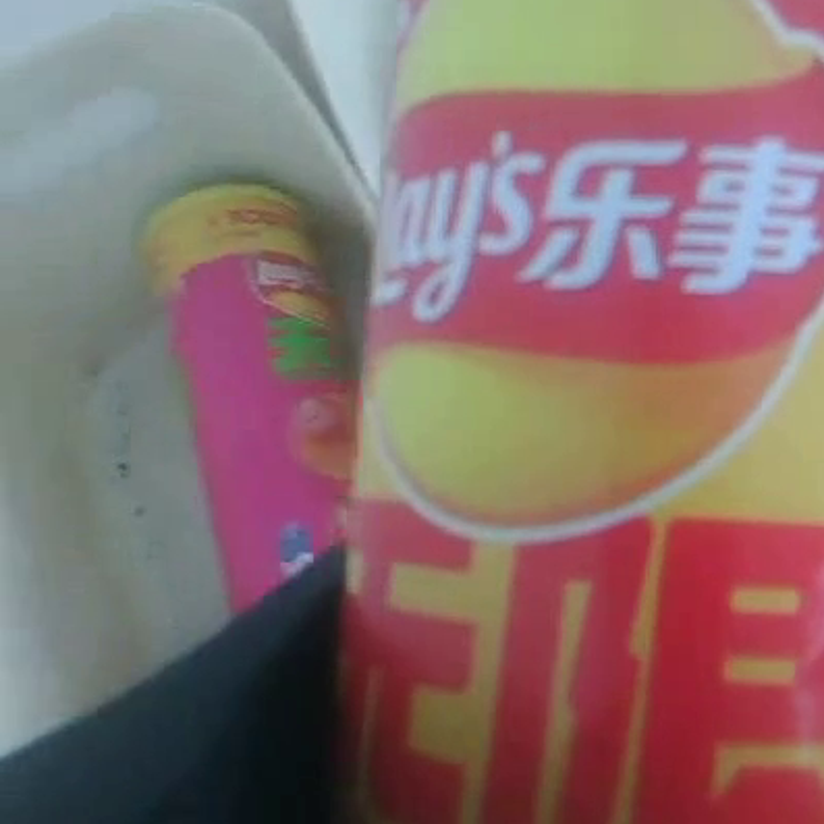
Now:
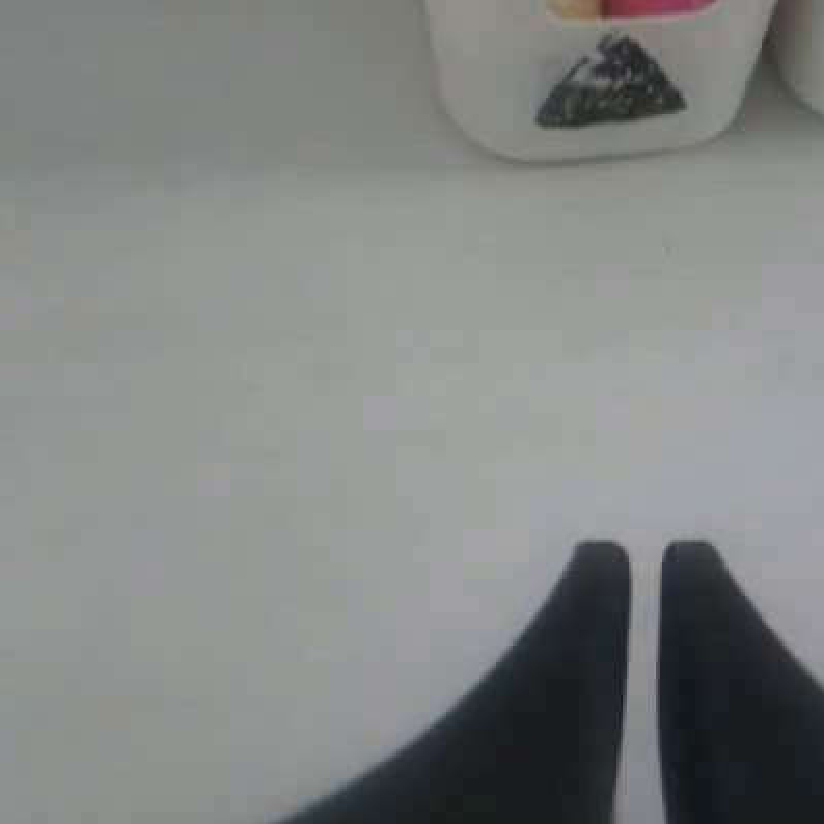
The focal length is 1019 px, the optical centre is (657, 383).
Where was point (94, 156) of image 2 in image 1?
out of view
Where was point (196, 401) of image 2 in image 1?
out of view
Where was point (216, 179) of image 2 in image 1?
out of view
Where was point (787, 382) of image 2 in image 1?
out of view
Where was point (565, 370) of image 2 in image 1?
out of view
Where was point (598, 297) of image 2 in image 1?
out of view
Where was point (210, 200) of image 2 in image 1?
out of view
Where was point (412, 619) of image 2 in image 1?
out of view
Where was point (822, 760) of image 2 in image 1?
on the gripper
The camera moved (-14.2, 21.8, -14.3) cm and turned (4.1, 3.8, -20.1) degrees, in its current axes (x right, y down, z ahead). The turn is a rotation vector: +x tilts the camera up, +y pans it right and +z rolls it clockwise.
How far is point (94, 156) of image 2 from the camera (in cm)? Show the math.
Same point in image 1: out of view, so can't triangulate
Depth by eye ≈ 48.8 cm
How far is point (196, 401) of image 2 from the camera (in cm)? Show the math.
Same point in image 1: out of view, so can't triangulate
Depth by eye ≈ 42.7 cm
